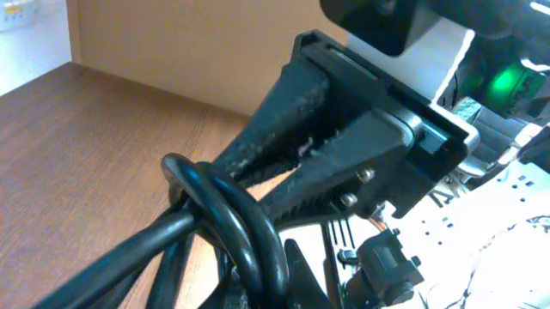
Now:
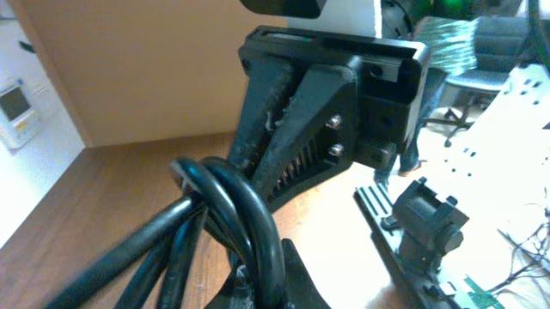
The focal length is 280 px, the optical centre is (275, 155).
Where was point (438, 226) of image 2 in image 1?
[396, 280]
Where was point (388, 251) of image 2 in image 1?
[334, 282]
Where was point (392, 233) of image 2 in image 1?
[345, 266]
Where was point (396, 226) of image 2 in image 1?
[351, 261]
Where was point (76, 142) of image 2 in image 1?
[64, 51]
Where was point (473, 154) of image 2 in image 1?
[450, 225]
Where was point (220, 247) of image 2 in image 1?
hidden
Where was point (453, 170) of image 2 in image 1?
[427, 233]
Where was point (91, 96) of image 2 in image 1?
[101, 13]
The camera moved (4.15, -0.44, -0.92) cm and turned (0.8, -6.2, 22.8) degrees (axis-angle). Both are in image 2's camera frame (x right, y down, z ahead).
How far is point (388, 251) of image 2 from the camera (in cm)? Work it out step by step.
In image 1: (334, 282)
Lens distortion: small
Without the rotation = (334, 282) rotated by (-0.8, 6.2, -22.8) degrees = (414, 251)
Disparity in x = 414 - 388 = 26 px
Pixels from centre = 414 - 275 = 139 px
Depth = (focal length * move right - pixels from centre * move ahead) / disparity = (280 * 4.15 - 139 * (-0.92)) / 26 = (1162 - (-127.88)) / 26 = 1289.88 / 26 = 49.6 cm
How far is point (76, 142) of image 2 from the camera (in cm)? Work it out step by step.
In image 1: (64, 51)
Lens distortion: small
Without the rotation = (64, 51) rotated by (-0.8, 6.2, -22.8) degrees = (88, 140)
Disparity in x = 88 - 76 = 12 px
Pixels from centre = 88 - 275 = -187 px
Depth = (focal length * move right - pixels from centre * move ahead) / disparity = (280 * 4.15 - (-187) * (-0.92)) / 12 = (1162 - 172.04) / 12 = 989.96 / 12 = 82.5 cm
